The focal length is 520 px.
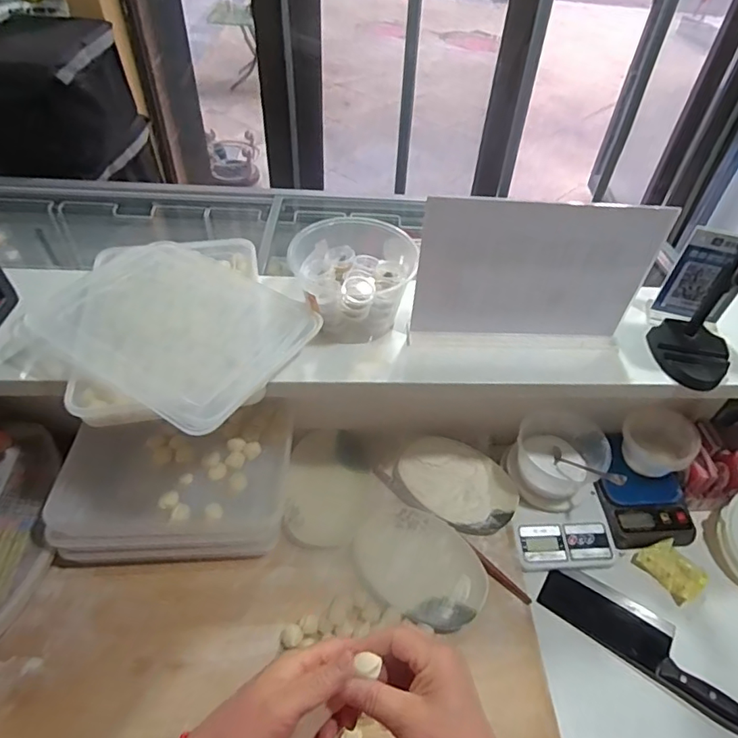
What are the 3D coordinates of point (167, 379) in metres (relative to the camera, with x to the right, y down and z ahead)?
(-0.226, 0.010, 0.611)

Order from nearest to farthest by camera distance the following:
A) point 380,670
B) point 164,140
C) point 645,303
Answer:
point 380,670 < point 645,303 < point 164,140

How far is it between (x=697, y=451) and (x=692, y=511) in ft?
0.398

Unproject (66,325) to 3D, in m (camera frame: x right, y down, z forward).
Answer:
(-0.362, -0.055, 0.653)

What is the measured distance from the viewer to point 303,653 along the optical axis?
1.356 ft

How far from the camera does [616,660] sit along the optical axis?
0.708 m

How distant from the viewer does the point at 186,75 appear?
82.17 inches

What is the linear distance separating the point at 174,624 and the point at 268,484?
209 millimetres

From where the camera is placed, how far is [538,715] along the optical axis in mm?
651

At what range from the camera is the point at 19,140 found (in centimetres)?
141.3

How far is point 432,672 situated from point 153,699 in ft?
1.470

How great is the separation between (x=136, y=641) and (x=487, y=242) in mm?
672

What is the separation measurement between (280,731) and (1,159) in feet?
5.284

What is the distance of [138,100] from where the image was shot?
5.924 feet

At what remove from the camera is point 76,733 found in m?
0.634

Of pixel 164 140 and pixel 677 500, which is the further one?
pixel 164 140

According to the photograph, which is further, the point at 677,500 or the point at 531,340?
the point at 677,500

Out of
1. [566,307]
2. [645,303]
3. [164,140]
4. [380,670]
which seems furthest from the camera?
[164,140]

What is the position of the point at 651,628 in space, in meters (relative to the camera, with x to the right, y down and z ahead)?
(0.410, 0.372, 0.733)

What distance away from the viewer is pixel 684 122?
209.2 centimetres

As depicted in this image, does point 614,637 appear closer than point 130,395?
No

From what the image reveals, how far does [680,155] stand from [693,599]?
6.801ft

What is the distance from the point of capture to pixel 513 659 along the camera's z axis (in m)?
0.692
